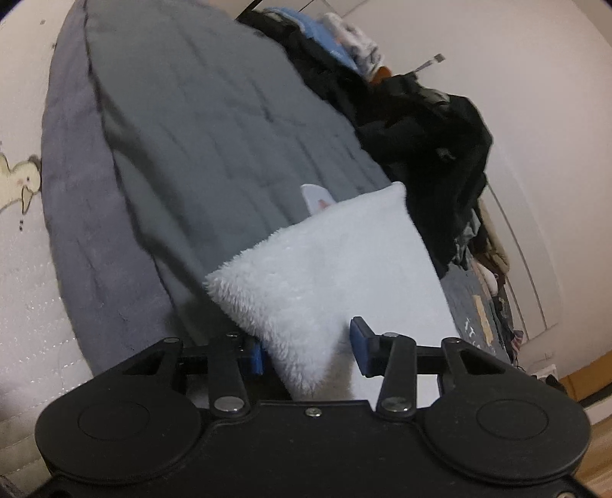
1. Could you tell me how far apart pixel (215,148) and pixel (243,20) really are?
about 0.86 meters
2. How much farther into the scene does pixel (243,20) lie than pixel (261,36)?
about 0.30 meters
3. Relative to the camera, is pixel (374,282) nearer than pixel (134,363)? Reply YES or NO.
NO
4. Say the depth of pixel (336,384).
about 0.13 meters
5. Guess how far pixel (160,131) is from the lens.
about 0.15 meters
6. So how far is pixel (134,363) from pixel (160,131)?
about 0.14 meters
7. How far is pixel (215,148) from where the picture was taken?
about 0.18 meters
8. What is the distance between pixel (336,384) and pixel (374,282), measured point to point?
about 0.09 meters
